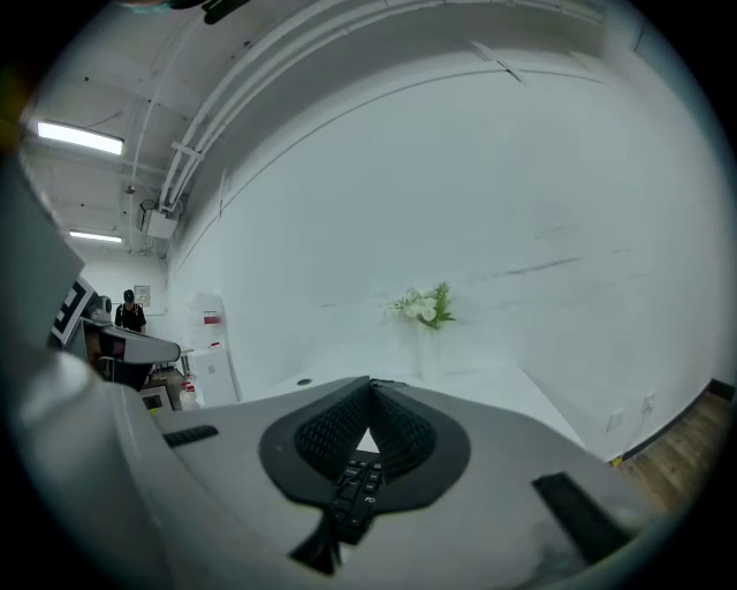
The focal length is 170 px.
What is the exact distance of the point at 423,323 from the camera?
1.684 ft

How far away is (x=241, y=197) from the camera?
1252 mm

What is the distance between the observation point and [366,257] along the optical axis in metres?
0.702

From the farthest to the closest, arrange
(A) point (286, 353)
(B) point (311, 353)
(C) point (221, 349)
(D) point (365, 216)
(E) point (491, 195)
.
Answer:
(C) point (221, 349) > (A) point (286, 353) > (B) point (311, 353) > (D) point (365, 216) > (E) point (491, 195)

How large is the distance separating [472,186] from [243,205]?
1643 mm

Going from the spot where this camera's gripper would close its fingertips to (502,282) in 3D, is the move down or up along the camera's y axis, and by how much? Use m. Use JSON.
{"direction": "up", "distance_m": 0.081}

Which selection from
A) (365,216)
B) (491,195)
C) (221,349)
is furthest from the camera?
(221,349)

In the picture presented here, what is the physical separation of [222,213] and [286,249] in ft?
4.346

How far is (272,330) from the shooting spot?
939 mm

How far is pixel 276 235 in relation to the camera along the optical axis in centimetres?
95.9

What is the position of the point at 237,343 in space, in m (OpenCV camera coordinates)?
(-1.026, 0.411, 1.141)

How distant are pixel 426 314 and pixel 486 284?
25.0 cm

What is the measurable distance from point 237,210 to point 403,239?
1531mm

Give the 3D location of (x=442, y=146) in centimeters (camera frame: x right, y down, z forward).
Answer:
(31.2, -61.4, 58.2)

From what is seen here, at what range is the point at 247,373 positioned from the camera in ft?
3.558

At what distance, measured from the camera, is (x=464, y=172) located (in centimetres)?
54.9

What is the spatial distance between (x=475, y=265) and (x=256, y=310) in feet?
3.995

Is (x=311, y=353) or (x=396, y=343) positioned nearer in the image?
(x=396, y=343)

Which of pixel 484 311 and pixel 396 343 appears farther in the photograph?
pixel 396 343

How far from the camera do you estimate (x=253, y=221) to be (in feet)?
3.600

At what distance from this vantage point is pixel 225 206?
1.413 metres

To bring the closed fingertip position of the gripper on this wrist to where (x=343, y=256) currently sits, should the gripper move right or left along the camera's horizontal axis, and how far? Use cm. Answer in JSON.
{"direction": "left", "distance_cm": 10.5}

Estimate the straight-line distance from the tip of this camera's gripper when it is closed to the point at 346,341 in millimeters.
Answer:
644

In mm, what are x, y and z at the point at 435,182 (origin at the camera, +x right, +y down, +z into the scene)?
(261, -427, 595)

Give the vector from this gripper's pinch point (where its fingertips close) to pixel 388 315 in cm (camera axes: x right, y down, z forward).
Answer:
(8.0, 3.7, 54.4)

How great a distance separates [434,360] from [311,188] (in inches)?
39.86

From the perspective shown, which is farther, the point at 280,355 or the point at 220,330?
the point at 220,330
